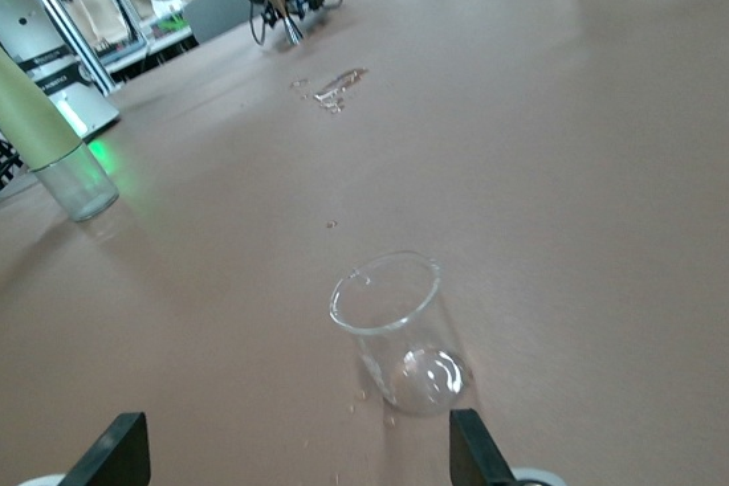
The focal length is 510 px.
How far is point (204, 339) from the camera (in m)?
0.352
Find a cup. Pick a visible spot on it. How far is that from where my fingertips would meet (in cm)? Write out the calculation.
Where the fingertips would meet: at (300, 416), depth ≈ 16.4 cm
Cup: at (386, 303), depth ≈ 30.3 cm
Ahead = object depth - fingertip depth = 30.3 - 16.4 = 13.9 cm
Right of the fingertips ≈ 4.1 cm
Down from the fingertips ≈ -1.6 cm
Distance = √(ahead² + right² + down²) = √(13.9² + 4.1² + (-1.6)²) = 14.6 cm
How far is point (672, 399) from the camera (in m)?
0.195
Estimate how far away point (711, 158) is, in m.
0.291
